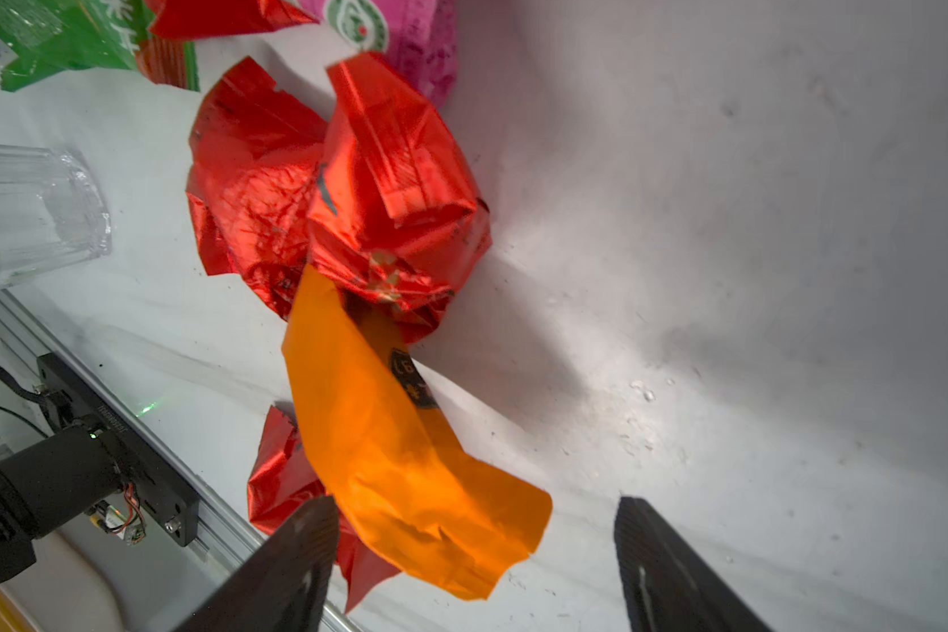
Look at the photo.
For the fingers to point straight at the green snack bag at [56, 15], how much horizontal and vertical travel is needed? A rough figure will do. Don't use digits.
Left: seven inches / up: five inches.

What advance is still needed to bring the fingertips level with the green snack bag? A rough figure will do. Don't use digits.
Five inches.

